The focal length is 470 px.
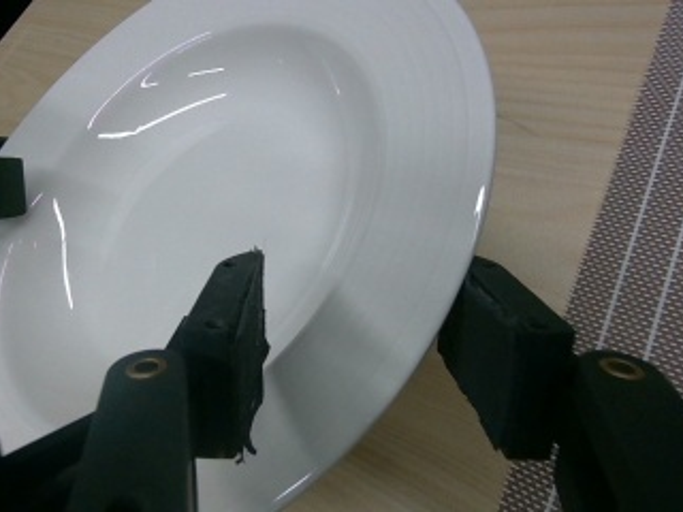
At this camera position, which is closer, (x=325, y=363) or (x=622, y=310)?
(x=325, y=363)

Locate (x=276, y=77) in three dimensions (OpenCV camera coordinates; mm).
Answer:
(-24, -66, 169)

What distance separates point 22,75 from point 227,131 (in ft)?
0.991

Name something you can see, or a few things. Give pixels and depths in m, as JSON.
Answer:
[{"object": "grey striped placemat", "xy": [671, 214], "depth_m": 0.168}]

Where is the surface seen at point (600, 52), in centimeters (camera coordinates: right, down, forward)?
(11.0, -8.7, 20.4)

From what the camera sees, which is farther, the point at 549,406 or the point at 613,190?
the point at 613,190

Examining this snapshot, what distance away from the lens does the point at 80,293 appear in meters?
0.178

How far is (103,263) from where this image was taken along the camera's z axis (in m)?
0.182

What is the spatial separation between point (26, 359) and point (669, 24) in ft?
0.939

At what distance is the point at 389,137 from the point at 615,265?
106mm

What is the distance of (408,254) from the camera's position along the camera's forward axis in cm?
9.2

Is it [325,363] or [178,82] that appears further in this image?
[178,82]

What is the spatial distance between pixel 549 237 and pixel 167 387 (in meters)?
0.156

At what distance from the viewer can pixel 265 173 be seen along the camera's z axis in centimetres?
16.7

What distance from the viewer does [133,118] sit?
0.623 ft

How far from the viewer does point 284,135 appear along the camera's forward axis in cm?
16.7

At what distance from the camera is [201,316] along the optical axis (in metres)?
0.075

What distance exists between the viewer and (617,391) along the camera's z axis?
0.066 m
